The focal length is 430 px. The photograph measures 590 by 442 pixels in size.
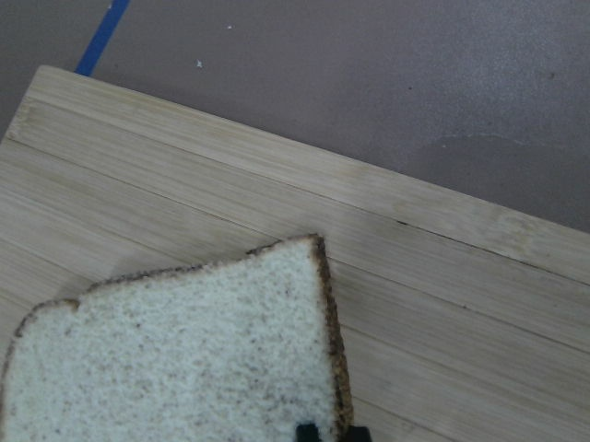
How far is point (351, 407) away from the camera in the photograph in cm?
15.1

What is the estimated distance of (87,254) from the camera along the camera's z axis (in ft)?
0.617

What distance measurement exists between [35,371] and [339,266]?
123mm

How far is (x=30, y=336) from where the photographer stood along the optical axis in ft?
0.542

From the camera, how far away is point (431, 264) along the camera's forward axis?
0.163m

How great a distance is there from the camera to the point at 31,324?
166 millimetres

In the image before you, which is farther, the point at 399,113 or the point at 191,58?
the point at 191,58

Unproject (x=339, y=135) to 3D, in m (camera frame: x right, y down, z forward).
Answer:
(0.020, -0.039, 0.196)

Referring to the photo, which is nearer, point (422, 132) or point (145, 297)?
point (145, 297)

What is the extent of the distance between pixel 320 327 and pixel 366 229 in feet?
0.149

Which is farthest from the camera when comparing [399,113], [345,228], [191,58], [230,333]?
[191,58]

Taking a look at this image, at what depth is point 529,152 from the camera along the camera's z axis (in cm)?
18.1

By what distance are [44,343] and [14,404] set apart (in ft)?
0.081

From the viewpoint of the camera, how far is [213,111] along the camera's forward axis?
0.686ft

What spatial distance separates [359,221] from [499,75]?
3.70 inches

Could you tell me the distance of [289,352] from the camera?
0.146 m

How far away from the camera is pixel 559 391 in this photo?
0.149 metres

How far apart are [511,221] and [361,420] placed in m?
0.094

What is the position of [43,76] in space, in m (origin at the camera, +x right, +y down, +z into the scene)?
(-0.128, -0.073, 0.215)

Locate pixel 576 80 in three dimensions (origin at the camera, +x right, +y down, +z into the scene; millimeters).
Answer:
(122, -60, 184)

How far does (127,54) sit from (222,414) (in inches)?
7.23

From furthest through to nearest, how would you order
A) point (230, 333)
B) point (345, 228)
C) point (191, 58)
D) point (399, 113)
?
point (191, 58), point (399, 113), point (345, 228), point (230, 333)

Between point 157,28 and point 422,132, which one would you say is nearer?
point 422,132
